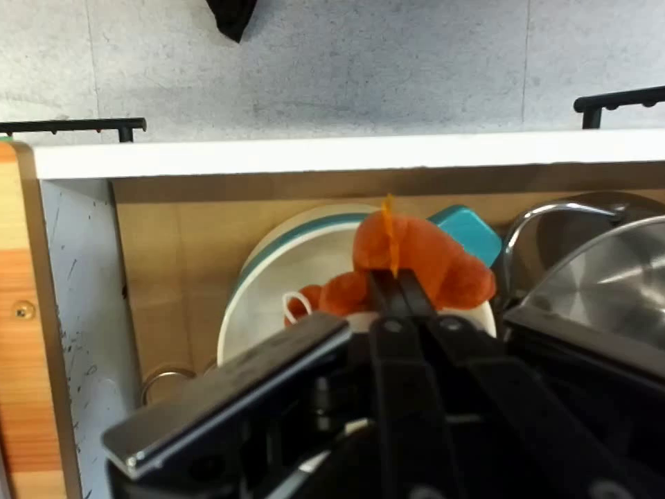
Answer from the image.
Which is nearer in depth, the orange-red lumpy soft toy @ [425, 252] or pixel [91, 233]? The orange-red lumpy soft toy @ [425, 252].
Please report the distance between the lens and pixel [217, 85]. 0.729 meters.
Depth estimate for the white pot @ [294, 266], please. 0.255 meters.
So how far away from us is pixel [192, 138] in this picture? 0.743 meters.
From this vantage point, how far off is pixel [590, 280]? 0.264 meters.
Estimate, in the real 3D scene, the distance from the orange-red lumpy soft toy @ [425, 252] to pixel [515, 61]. 0.662 meters.
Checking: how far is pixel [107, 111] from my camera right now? 0.733 meters.
